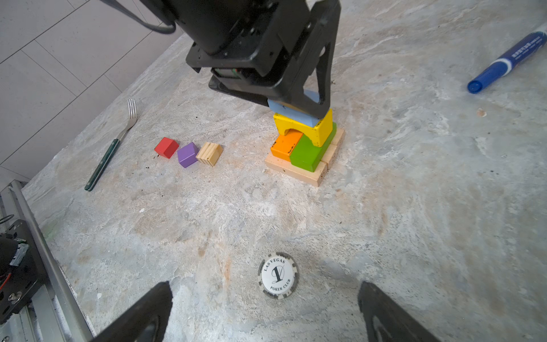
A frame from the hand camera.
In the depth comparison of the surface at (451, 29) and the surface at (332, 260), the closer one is the surface at (332, 260).
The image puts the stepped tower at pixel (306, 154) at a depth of 21.4 centimeters.
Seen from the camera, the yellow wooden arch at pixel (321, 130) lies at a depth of 19.7 centimeters.
